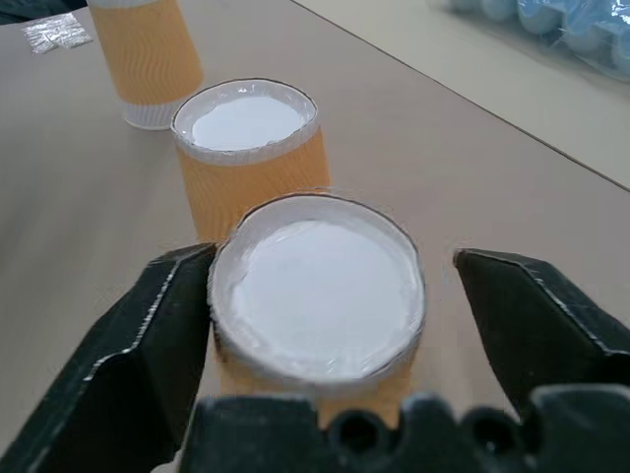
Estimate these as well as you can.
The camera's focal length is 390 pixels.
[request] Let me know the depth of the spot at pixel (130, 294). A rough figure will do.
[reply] 0.07 meters
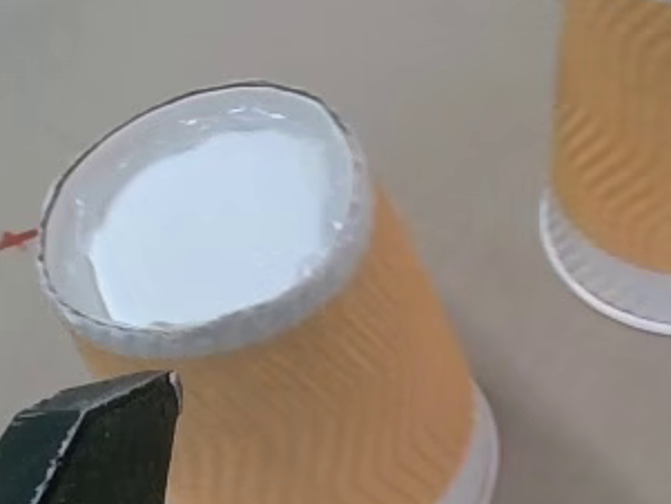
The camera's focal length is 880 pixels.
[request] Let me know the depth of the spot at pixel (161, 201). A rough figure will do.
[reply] 0.15 meters
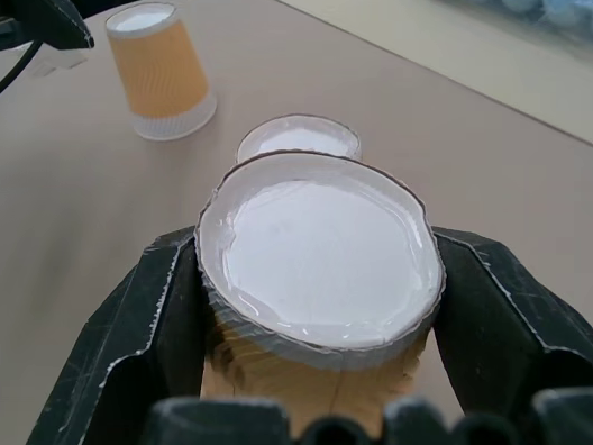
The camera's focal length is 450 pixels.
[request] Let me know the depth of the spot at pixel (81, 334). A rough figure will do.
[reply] 0.06 meters
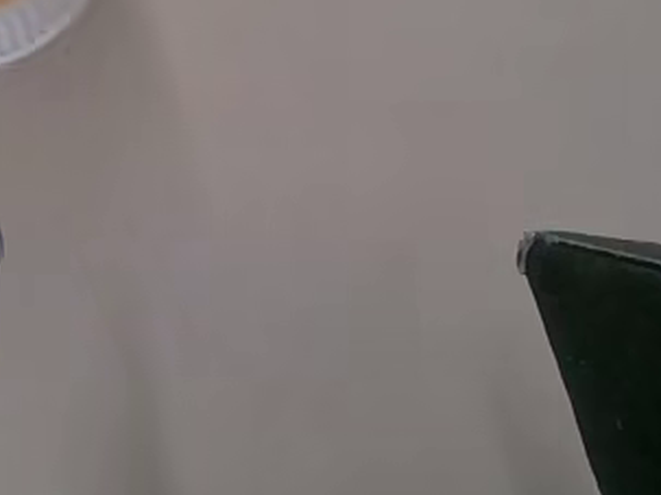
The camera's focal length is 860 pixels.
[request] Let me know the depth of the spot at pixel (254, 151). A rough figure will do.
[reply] 0.19 meters
